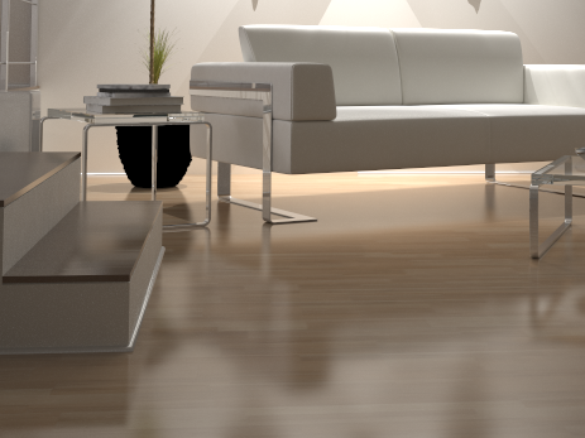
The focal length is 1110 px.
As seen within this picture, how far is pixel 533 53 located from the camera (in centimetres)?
582

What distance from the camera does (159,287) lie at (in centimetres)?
296

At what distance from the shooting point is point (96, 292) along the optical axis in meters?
2.32

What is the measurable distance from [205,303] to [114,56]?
318 centimetres

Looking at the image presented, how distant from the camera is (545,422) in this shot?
188 centimetres

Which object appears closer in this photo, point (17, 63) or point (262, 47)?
point (262, 47)

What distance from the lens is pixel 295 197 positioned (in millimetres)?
4839

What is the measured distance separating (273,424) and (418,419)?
24cm

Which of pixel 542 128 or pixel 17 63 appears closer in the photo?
pixel 542 128

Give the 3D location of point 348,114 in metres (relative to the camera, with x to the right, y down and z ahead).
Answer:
(0.21, -0.39, 4.11)

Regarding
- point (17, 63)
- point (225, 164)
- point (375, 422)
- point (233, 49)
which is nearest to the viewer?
point (375, 422)

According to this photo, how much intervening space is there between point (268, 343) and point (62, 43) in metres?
3.65

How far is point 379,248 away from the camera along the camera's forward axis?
3.55 m

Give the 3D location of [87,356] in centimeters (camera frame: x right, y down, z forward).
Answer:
(-40, 26, 229)

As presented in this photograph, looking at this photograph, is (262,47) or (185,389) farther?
(262,47)

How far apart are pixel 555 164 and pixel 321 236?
811mm

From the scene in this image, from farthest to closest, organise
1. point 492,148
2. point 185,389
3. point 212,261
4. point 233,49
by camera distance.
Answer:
1. point 233,49
2. point 492,148
3. point 212,261
4. point 185,389

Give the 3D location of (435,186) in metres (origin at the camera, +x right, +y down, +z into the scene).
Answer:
(0.68, -0.16, 5.28)

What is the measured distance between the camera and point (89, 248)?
104 inches

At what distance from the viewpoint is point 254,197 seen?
190 inches

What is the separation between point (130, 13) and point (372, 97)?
5.21 ft

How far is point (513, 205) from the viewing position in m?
4.59

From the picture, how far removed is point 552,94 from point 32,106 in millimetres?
2442
